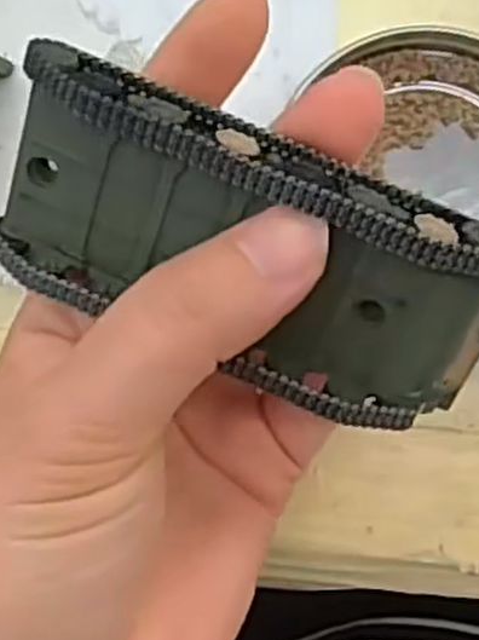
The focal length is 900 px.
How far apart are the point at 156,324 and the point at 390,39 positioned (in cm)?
13.2

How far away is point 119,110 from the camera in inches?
5.99

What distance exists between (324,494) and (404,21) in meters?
0.13

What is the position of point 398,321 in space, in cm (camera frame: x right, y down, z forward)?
(2.9, 0.0, 16.4)

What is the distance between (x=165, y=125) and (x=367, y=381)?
0.06 m

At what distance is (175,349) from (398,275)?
42 mm

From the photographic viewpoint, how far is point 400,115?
0.780ft

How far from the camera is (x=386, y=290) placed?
16.3 centimetres

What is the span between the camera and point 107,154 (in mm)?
163

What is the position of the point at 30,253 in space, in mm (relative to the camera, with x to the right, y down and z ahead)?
(-41, -13, 177)

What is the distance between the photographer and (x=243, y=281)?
0.496 feet

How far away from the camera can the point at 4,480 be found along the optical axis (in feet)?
0.50

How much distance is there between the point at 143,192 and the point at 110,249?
0.01 m

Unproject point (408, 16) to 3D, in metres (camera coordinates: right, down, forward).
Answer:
(0.046, -0.082, 0.242)

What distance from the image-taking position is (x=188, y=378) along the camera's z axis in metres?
0.15

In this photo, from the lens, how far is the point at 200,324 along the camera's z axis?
15.0cm

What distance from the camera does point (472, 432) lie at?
229mm
